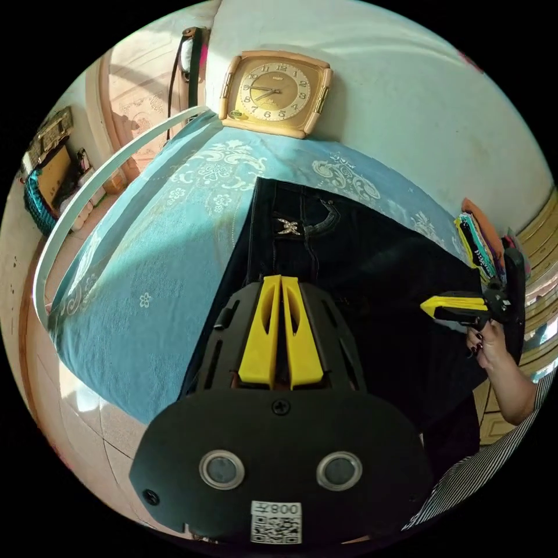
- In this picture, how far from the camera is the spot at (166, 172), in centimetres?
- about 33.9 centimetres
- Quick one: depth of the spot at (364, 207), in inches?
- about 15.7 inches
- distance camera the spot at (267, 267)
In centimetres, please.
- about 26.6 centimetres
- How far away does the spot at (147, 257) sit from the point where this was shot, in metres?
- about 0.250 metres
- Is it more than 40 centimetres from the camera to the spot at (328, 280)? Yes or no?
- no
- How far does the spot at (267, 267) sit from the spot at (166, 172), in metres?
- about 0.433 metres
